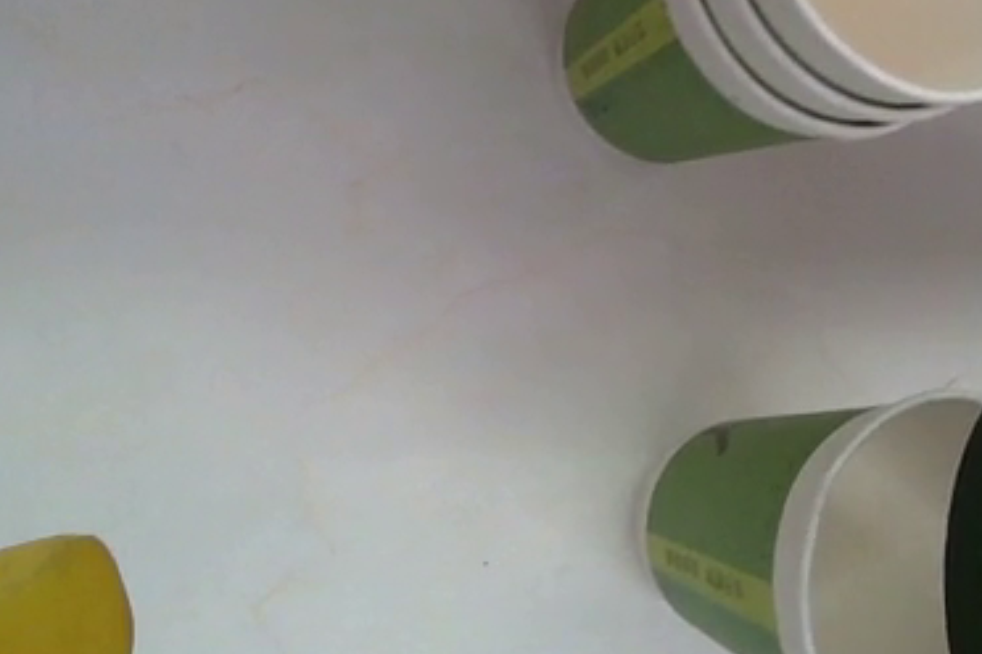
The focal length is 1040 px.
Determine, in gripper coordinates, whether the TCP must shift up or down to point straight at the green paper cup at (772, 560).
Down
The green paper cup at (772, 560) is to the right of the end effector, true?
Yes
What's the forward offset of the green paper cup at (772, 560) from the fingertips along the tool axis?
11.0 cm
